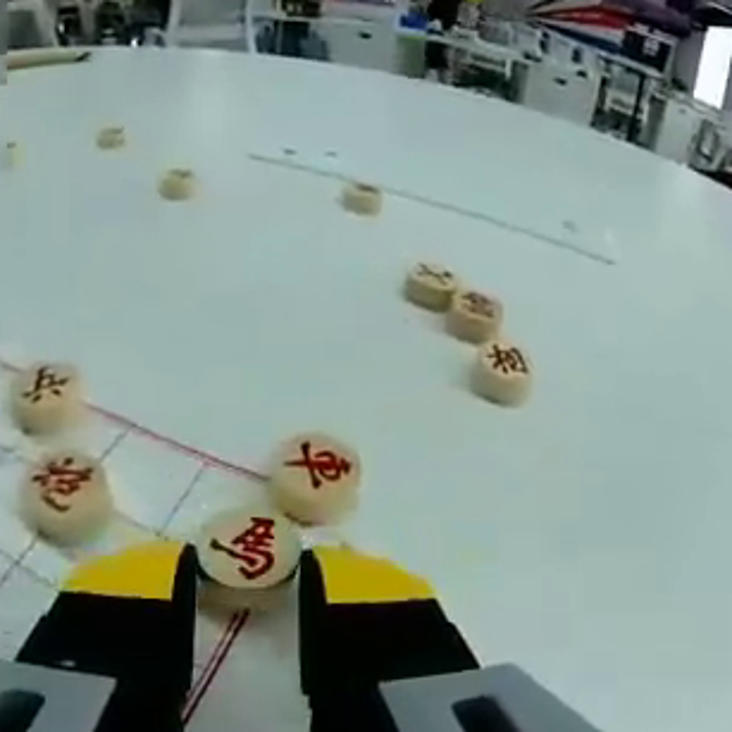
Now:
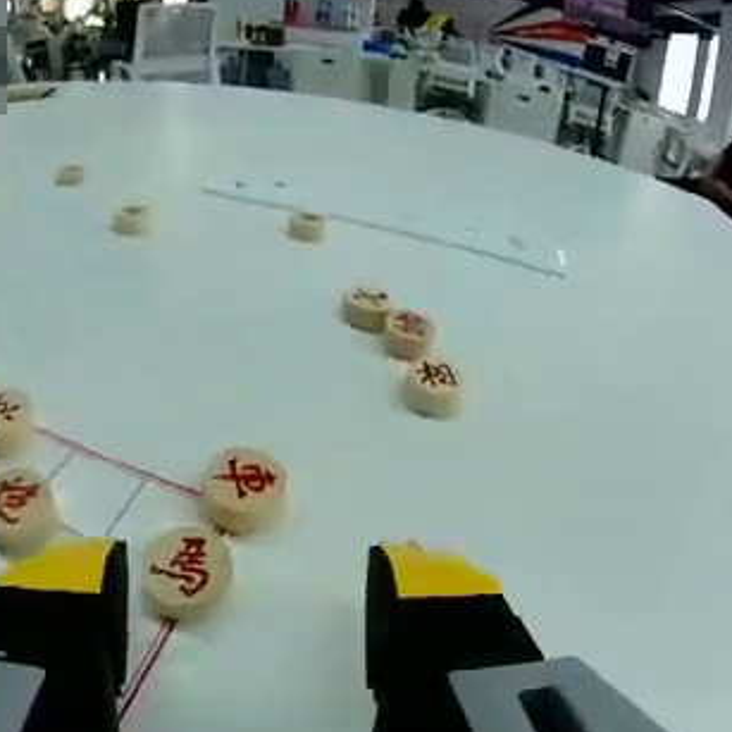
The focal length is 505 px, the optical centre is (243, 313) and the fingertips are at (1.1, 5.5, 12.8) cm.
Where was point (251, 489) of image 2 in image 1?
[326, 478]
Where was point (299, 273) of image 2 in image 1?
[356, 246]
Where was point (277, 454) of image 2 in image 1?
[349, 440]
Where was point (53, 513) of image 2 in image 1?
[107, 499]
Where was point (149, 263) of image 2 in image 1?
[196, 230]
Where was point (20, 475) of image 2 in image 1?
[69, 457]
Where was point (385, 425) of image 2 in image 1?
[453, 411]
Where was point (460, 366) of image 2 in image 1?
[528, 352]
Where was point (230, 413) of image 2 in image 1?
[290, 392]
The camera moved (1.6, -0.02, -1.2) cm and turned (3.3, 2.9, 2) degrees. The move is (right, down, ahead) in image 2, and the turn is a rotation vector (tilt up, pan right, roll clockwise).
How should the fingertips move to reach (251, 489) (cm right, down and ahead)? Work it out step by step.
Same point in image 1: (326, 478)
Lens distortion: small
Corrected for the turn = (326, 478) rotated by (-3.3, -2.9, -2) degrees = (308, 507)
Shift in x = 308 - 251 = 57 px
Pixels from centre = 308 - 243 = 65 px
Depth = (focal length * move right - pixels from centre * move ahead) / shift = (505 * 1.6 - 65 * (-1.2)) / 57 = (808 - (-78)) / 57 = 886 / 57 = 15.5 cm
Right of the camera ~ 0.2 cm
Down from the camera ~ 5.6 cm
From the fingertips = (right, down, depth) - fingertips = (0.2, 5.6, 15.5) - (1.1, 5.5, 12.8) = (-0.9, 0.1, 2.7) cm
Would closing now pinch that exact spot? no
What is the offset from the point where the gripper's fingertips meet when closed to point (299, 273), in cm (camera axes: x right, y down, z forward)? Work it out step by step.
Same point in image 1: (356, 246)
Lens distortion: too large to triangulate
Estimated depth ~ 29.6 cm
Right of the camera = (x - centre x) * depth / focal length = (299 - 243) * 29.6 / 505 = 3.3 cm
Down from the camera = (y - centre y) * depth / focal length = (273 - 313) * 29.6 / 505 = -2.3 cm
From the fingertips = (right, down, depth) - fingertips = (3.3, -2.3, 29.6) - (1.1, 5.5, 12.8) = (2.2, -7.8, 16.8) cm
Would closing now pinch that exact spot? no
